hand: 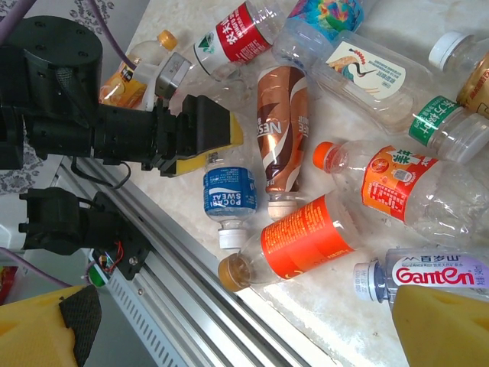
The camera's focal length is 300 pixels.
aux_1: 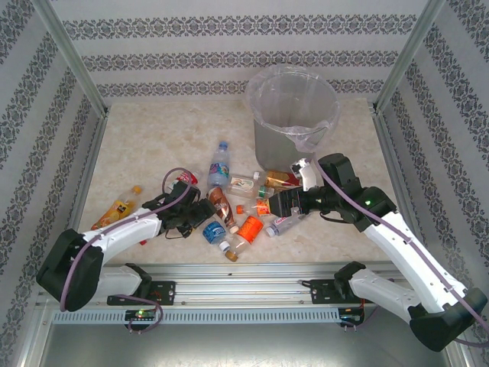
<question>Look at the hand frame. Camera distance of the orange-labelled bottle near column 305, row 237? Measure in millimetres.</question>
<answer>266mm</answer>
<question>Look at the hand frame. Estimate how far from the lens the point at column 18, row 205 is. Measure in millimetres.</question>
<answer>392mm</answer>
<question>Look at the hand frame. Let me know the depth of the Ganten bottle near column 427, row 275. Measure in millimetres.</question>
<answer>214mm</answer>
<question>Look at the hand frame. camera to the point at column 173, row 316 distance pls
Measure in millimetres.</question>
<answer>415mm</answer>
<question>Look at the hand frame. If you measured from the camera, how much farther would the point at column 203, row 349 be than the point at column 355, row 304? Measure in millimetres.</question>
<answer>88mm</answer>
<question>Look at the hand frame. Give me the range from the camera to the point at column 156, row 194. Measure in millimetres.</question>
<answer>491mm</answer>
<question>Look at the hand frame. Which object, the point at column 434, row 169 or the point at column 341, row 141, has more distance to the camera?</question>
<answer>the point at column 341, row 141</answer>
